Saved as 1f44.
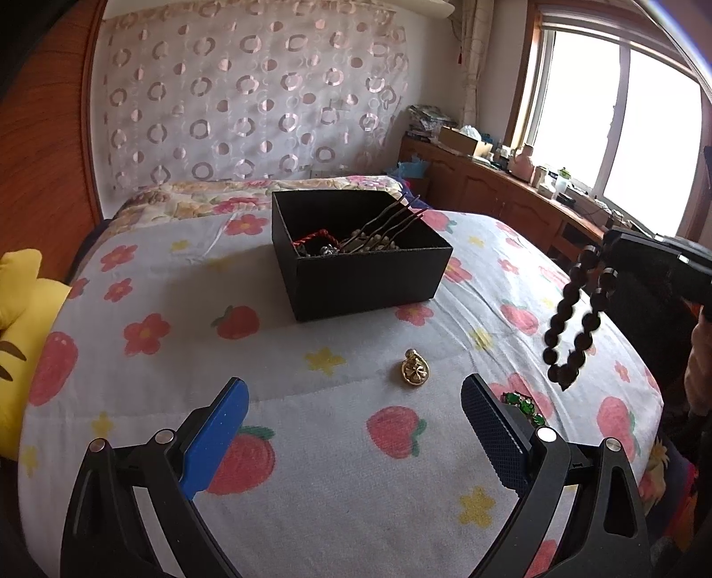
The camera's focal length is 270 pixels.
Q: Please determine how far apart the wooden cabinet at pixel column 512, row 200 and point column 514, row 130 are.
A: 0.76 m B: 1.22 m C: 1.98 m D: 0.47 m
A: A
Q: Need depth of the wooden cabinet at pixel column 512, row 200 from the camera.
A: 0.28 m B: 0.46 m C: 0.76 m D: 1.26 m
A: D
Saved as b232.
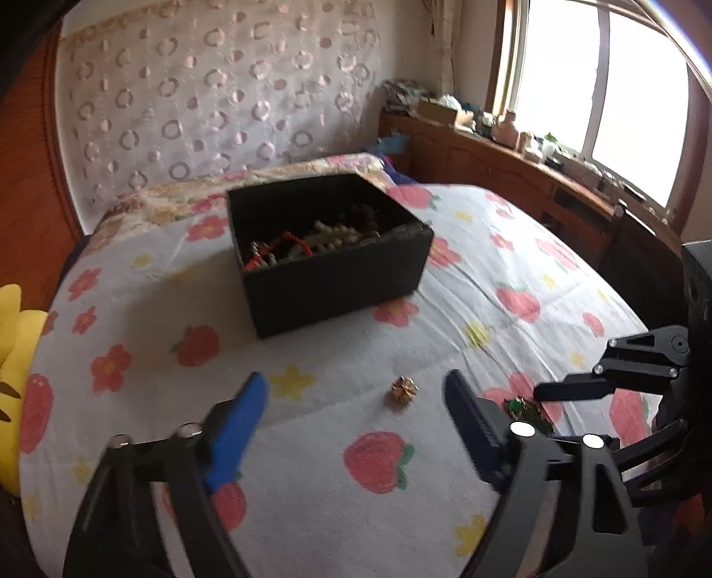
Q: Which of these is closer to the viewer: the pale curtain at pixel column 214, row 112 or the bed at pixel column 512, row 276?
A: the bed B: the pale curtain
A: A
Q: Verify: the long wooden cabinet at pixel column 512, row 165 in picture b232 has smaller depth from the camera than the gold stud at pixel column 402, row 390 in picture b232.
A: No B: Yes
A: A
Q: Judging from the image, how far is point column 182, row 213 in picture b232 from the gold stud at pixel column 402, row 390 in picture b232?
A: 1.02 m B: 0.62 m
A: A
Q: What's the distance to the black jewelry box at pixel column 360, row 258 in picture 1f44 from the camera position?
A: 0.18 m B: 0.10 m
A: A
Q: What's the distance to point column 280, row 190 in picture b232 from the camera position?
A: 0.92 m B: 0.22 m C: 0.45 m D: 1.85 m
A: B
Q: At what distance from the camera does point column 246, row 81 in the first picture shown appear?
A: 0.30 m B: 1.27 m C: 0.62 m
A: B
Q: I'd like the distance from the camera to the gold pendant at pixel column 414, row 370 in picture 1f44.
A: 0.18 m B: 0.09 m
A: A
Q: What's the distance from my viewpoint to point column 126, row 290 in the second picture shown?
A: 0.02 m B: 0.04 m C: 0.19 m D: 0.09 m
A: C
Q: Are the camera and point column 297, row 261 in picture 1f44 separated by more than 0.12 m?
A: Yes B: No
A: A
